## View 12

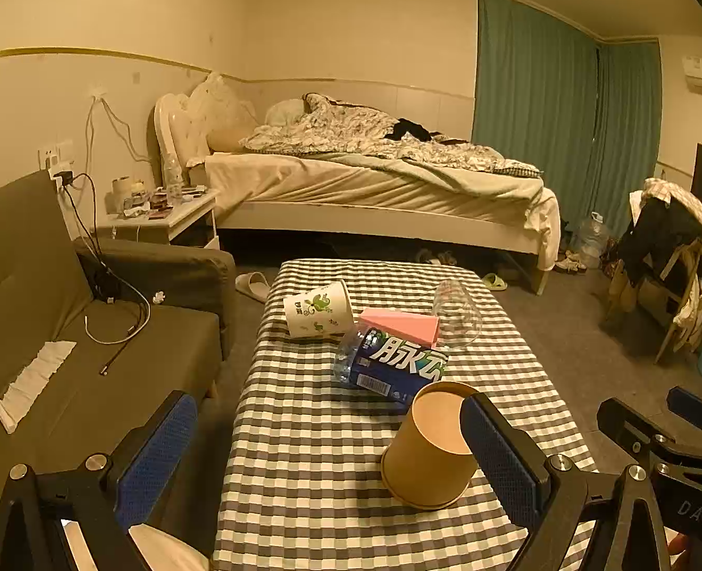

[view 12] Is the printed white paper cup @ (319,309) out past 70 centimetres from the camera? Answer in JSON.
{"answer": false}
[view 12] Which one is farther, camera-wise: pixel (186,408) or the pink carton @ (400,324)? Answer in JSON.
{"answer": "pink carton @ (400,324)"}
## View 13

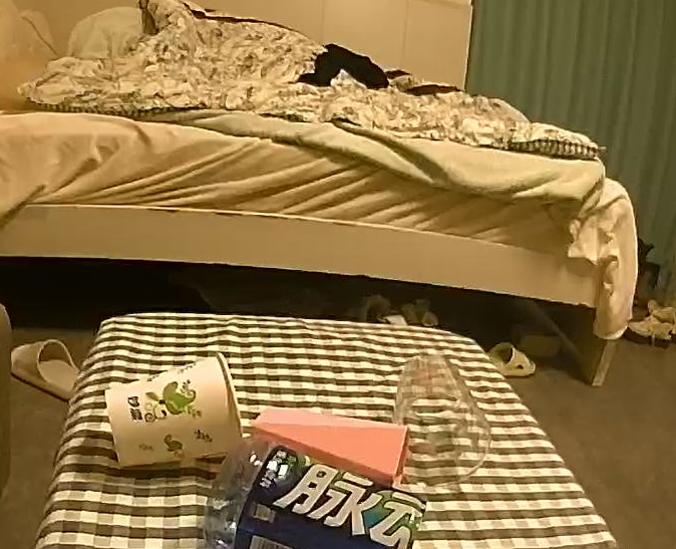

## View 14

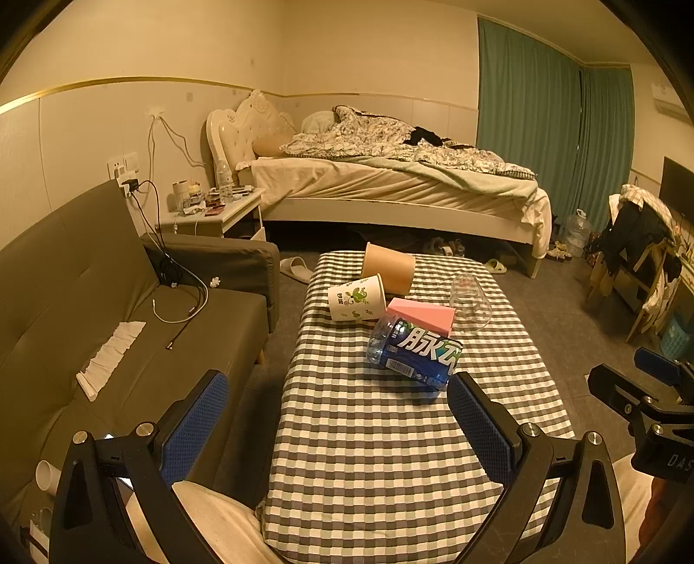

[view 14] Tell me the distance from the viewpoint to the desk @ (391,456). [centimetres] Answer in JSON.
{"answer_cm": 24.5}
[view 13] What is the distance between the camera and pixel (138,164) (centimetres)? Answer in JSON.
{"answer_cm": 140.5}
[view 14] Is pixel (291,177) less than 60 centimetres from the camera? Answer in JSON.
{"answer": false}
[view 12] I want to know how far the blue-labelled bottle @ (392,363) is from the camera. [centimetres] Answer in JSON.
{"answer_cm": 30.0}
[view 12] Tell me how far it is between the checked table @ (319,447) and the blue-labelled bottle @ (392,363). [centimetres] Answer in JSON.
{"answer_cm": 10.6}
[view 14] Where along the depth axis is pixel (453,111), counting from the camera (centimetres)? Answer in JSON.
{"answer_cm": 207.7}
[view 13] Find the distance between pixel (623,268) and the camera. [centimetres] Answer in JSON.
{"answer_cm": 165.0}
